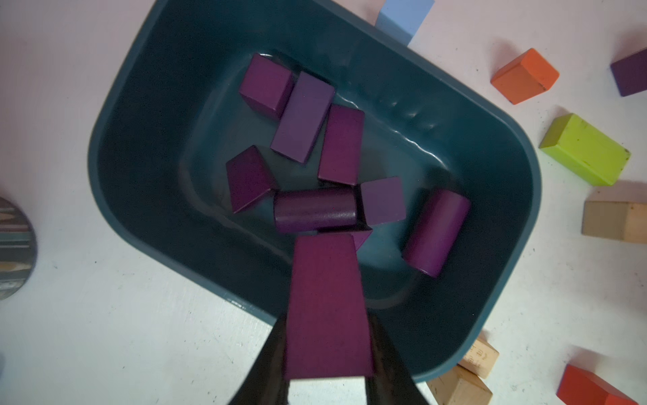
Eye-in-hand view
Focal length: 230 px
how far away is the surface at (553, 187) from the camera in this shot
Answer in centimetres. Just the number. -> 20.1
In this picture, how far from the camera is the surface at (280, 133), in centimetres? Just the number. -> 17.2
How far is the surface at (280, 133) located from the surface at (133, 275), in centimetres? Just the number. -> 16.6
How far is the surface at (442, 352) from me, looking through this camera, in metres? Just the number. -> 0.139
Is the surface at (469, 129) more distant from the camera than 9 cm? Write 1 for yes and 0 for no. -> 1
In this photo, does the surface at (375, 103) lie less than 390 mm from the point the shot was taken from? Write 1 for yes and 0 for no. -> 1
